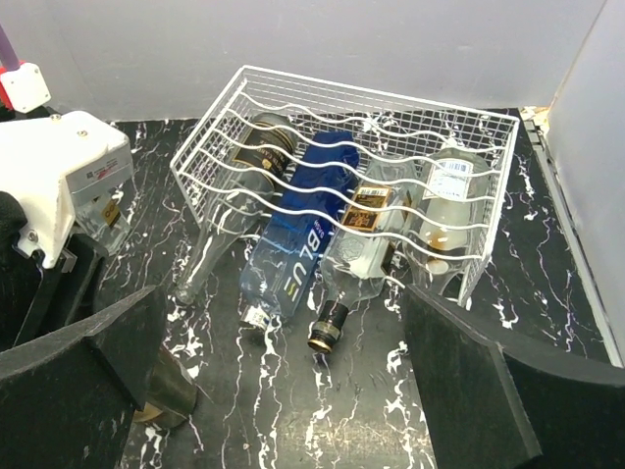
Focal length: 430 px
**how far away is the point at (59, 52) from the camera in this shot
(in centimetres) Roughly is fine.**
66

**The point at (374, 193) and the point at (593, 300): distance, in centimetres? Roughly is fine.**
30

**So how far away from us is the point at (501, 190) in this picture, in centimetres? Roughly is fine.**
46

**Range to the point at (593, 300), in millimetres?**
545

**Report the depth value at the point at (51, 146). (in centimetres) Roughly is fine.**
20

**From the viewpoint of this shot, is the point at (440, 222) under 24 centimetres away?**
No.

